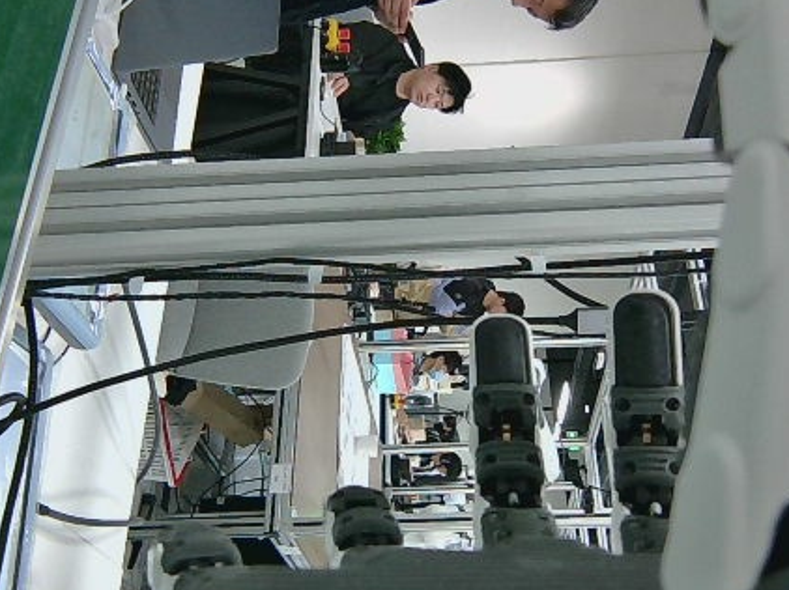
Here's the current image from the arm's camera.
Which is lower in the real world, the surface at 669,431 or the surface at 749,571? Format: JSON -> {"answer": "surface at 749,571"}
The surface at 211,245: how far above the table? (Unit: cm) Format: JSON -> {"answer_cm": 3.0}
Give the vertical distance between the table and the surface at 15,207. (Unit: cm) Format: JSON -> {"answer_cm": 0.0}
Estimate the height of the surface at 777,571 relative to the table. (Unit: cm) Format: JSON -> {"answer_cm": 17.5}
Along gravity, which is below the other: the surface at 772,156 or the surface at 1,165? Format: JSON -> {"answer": "surface at 1,165"}
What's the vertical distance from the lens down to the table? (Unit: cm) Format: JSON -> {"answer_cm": 15.0}
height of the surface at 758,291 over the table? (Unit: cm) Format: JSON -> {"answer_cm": 17.6}
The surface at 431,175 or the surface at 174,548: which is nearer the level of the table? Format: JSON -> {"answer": "surface at 174,548"}
